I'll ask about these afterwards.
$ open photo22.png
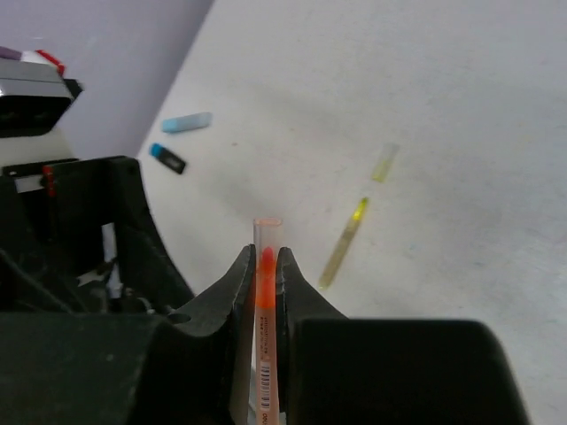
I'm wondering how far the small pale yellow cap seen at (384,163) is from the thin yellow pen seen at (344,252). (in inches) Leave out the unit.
4.0

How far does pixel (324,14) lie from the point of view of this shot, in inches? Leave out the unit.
18.0

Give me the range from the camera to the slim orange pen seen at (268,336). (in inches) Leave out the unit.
6.1

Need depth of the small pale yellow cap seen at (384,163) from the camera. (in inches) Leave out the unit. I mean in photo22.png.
14.2

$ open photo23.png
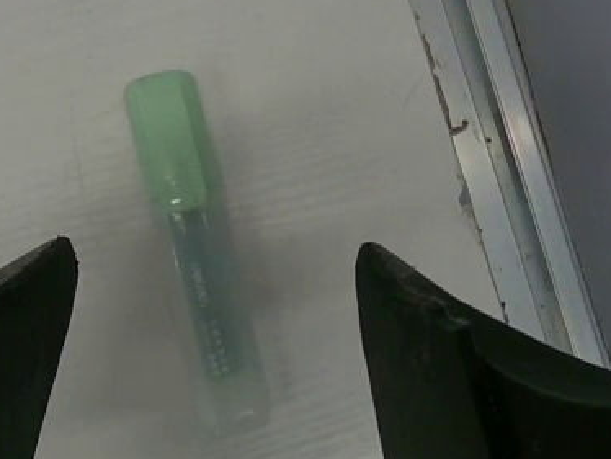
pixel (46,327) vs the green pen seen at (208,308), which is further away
green pen seen at (208,308)

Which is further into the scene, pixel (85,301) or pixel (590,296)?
pixel (590,296)

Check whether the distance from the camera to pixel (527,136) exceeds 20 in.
no

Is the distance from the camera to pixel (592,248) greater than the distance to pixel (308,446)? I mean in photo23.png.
yes

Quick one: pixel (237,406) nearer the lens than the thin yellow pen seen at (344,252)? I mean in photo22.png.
yes

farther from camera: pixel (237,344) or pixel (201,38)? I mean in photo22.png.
pixel (201,38)

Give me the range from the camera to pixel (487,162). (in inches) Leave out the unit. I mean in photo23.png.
9.5

